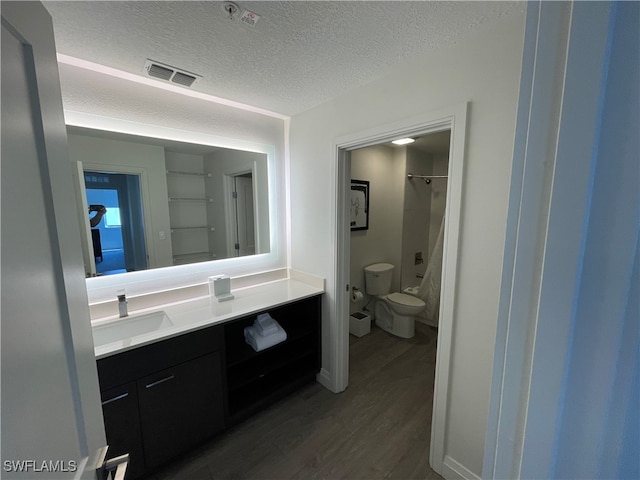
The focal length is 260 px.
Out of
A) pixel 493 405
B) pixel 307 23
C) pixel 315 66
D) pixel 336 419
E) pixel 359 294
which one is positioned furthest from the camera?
pixel 359 294

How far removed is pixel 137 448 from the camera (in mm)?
1386

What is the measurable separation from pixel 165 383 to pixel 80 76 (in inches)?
71.9

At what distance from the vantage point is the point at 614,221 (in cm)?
33

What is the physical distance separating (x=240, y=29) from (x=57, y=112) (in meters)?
0.91

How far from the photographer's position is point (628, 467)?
0.34 meters

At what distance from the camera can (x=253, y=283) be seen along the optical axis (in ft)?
7.59

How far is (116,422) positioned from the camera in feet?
4.28

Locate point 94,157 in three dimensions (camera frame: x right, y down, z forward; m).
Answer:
(-1.42, -0.52, 1.61)

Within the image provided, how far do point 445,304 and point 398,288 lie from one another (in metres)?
2.30

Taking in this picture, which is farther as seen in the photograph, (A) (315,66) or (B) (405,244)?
(B) (405,244)

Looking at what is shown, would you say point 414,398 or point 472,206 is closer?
point 472,206

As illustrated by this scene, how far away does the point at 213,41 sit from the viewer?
4.17 ft

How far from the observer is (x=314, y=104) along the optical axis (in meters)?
2.05

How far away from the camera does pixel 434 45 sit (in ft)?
4.33

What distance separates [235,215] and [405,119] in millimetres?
1554

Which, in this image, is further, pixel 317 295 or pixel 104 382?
pixel 317 295

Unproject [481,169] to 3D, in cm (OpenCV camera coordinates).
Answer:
(79, -35, 126)

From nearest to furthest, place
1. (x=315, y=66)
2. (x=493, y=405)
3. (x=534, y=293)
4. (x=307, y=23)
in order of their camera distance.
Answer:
(x=534, y=293) < (x=493, y=405) < (x=307, y=23) < (x=315, y=66)

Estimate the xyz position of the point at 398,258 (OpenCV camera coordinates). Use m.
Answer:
(1.11, 0.26, 3.62)

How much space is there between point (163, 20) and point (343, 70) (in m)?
0.93

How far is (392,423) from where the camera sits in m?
1.88

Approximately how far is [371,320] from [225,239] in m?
2.22
